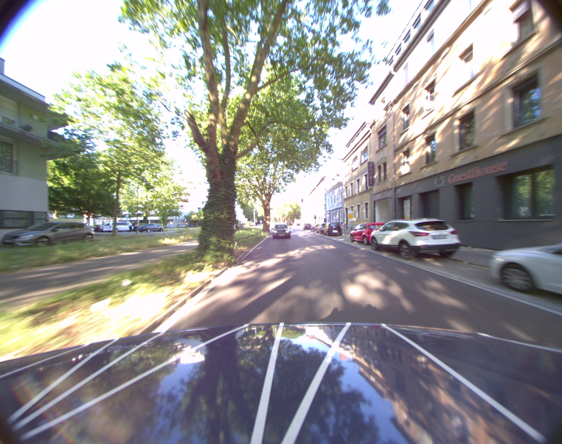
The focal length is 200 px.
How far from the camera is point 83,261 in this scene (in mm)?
7093

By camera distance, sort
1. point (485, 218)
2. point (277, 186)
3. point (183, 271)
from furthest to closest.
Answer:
point (277, 186) > point (485, 218) > point (183, 271)

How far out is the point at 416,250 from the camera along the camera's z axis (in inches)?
287

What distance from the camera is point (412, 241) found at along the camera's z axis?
24.4 feet

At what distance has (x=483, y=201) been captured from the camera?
935 cm

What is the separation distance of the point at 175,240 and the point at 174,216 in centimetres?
6525

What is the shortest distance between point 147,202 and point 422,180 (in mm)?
54026

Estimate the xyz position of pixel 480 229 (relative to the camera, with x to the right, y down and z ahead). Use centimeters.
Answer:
(956, 23, 949)

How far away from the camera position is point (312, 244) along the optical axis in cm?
1459

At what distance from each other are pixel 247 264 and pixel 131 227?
120ft

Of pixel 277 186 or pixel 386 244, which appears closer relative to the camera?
pixel 386 244

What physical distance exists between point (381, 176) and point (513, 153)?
36.2 ft

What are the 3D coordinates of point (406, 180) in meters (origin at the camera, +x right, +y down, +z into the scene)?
(9.59, -3.37, 15.16)

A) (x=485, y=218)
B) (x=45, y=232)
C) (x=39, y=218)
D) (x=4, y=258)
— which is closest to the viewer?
(x=4, y=258)

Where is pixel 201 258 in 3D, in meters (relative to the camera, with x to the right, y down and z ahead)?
(-2.86, 1.22, 7.01)

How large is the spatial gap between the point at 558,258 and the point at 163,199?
55.5 m

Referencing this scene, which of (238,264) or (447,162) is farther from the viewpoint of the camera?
(447,162)

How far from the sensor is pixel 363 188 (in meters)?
23.6

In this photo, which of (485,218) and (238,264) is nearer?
(238,264)

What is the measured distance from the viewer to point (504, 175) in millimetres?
8380

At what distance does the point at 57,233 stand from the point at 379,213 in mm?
25766

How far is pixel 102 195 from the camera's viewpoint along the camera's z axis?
21.4 metres

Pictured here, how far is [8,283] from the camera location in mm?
4723
